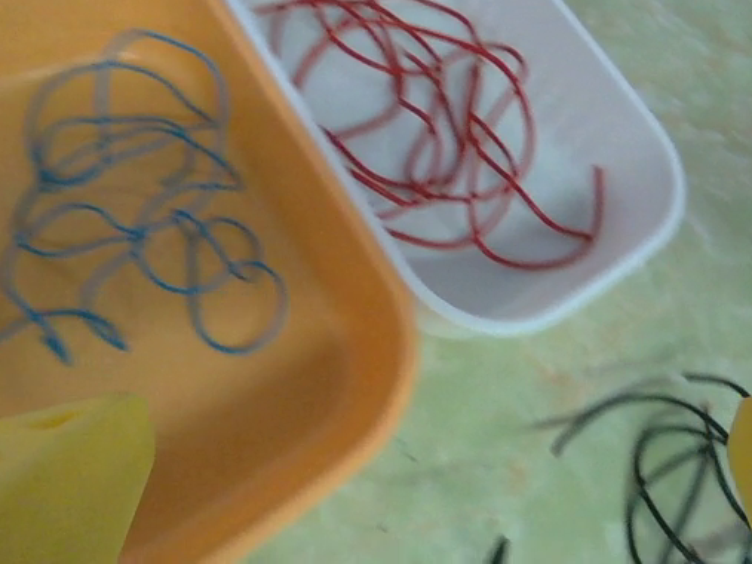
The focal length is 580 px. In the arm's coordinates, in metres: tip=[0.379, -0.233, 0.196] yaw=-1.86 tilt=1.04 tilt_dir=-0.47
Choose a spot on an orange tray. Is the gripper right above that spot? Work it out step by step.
Orange tray: at (263, 431)
Where the gripper would land: (338, 454)
Offset right in the picture ≈ -0.024 m
Offset up in the picture ≈ 0.014 m
Picture right, in the arm's axes = (cos(yaw), sin(yaw)) = (cos(-1.86), sin(-1.86)) = (-0.285, -0.958)
Picture up, in the arm's axes = (-sin(yaw), cos(yaw)) = (0.958, -0.285)
Move = offset right × picture right + offset up × picture up = -0.024 × (-0.285, -0.958) + 0.014 × (0.958, -0.285) = (0.020, 0.019) m
New position = tip + move = (0.379, -0.233) + (0.020, 0.019) = (0.399, -0.214) m
Distance to move = √(0.020² + 0.019²) = 0.028 m
Lined up (within 0.02 m)? 0.028 ≥ 0.02, so no
